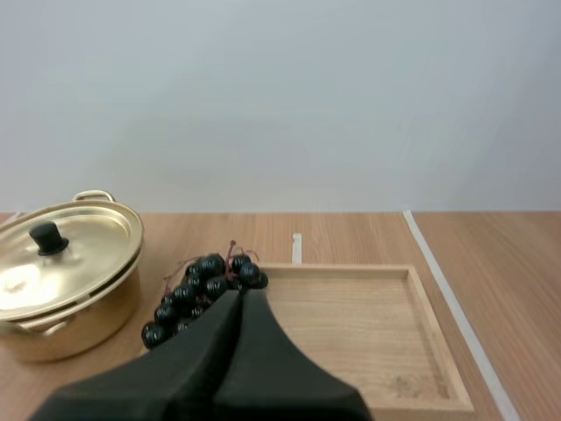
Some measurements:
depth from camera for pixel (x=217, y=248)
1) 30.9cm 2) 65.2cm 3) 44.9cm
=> 3)
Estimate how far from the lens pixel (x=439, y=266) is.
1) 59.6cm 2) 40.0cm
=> 2)
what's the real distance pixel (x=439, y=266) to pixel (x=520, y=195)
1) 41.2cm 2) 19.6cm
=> 2)
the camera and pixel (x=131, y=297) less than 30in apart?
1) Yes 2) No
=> 1)
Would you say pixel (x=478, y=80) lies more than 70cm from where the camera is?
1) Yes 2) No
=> 2)
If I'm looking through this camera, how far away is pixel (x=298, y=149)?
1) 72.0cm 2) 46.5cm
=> 2)
